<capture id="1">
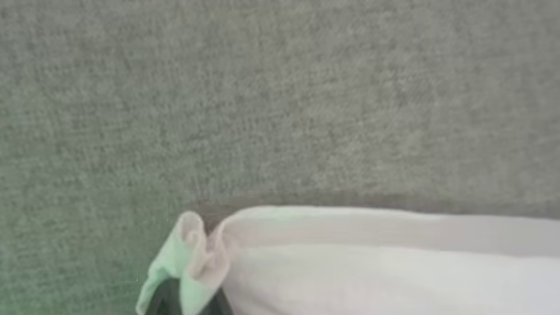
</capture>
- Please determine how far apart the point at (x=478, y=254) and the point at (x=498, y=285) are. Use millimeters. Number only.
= 8
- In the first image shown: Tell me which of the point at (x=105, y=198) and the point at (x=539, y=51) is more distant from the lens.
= point at (x=539, y=51)
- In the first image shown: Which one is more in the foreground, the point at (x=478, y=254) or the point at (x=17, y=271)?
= point at (x=17, y=271)
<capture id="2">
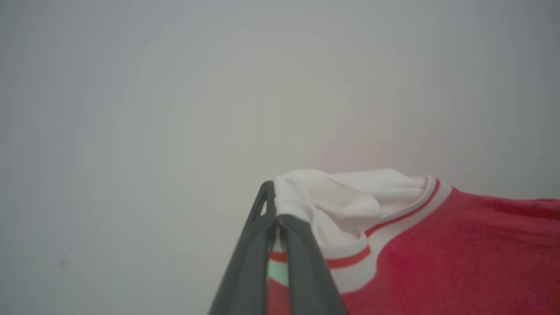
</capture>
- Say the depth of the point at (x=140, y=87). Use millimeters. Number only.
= 221
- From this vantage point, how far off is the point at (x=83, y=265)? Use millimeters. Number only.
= 202
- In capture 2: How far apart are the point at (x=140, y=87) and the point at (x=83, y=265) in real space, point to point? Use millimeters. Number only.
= 188
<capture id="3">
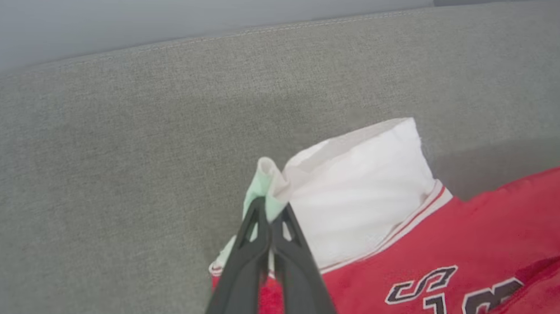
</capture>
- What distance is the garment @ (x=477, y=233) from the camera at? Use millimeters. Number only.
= 238
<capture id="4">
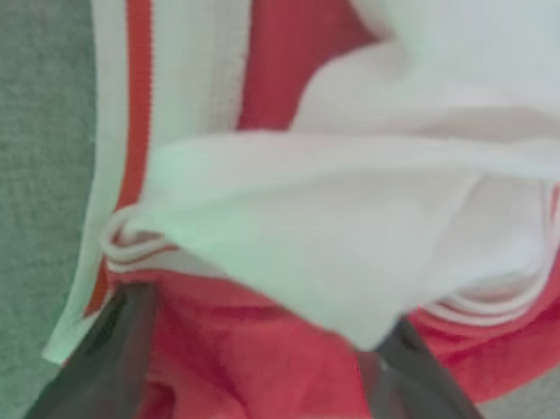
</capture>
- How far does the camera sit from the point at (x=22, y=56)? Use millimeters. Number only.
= 67
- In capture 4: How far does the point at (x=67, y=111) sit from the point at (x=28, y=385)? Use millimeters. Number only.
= 57
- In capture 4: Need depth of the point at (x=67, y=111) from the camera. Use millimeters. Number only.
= 73
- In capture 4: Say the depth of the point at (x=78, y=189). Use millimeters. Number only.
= 80
